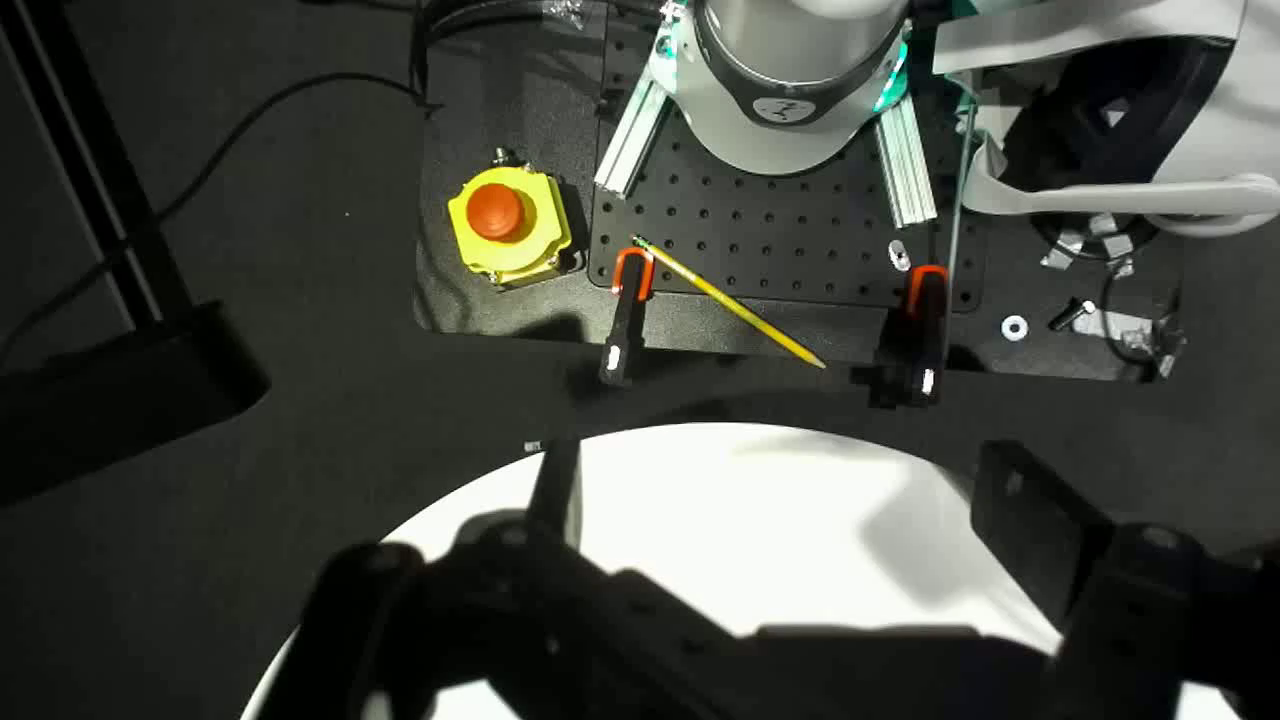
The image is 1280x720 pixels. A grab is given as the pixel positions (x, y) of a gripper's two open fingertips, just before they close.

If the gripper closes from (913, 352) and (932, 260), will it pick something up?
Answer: No

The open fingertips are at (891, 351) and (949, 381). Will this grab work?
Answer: Yes

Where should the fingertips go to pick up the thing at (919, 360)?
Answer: [[894, 331], [950, 339]]

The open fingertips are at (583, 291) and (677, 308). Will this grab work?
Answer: Yes

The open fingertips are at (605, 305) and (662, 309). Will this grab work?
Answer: Yes

